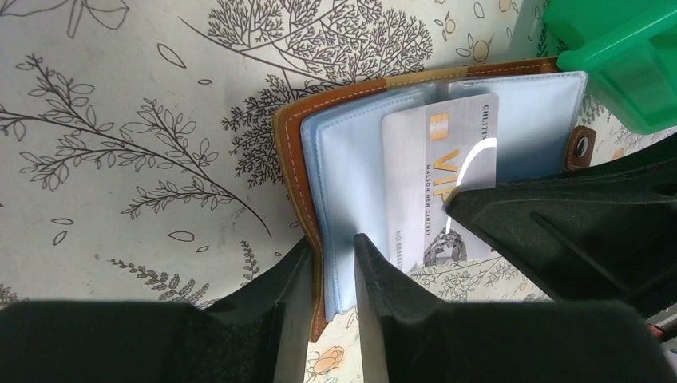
Between the point at (347, 246) and the point at (48, 236), the object deeper in the scene is the point at (347, 246).
The distance between the lens and the point at (185, 24) is 3.9 inches.
A string stretched from the point at (162, 206) to the point at (347, 246) would measure 2.8 inches.
